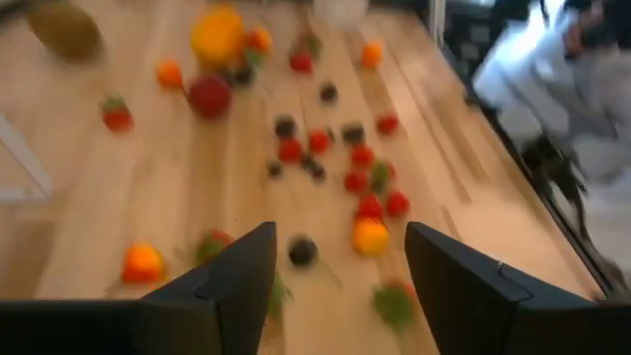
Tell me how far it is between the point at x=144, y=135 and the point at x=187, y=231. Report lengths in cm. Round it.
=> roughly 13cm
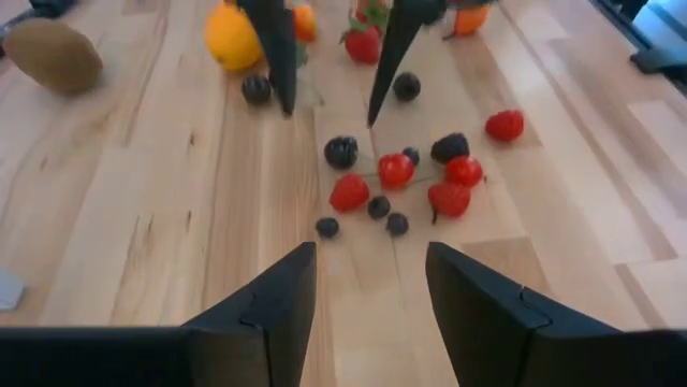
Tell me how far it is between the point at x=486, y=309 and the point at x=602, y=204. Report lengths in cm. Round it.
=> roughly 22cm
